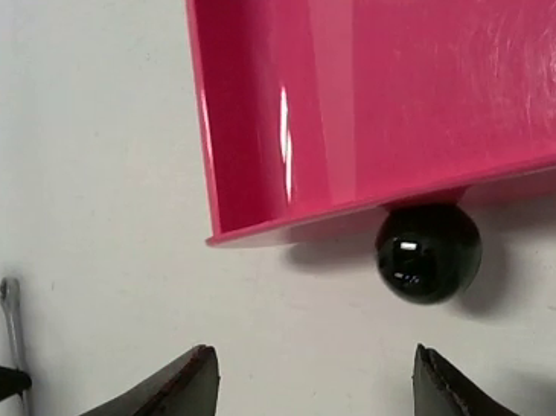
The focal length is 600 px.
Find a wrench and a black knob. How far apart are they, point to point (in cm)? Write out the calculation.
Wrench: pixel (9, 293), depth: about 48.3 cm
Black knob: pixel (428, 246), depth: about 16.2 cm
Offset across the image: about 29.3 cm
Depth offset = 48.3 - 16.2 = 32.1 cm
Total distance = sqrt(offset across the image^2 + depth offset^2) = sqrt(29.3^2 + 32.1^2) = 43.5 cm
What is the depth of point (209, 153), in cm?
21.9
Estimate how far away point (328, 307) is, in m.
0.233
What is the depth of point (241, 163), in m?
0.226
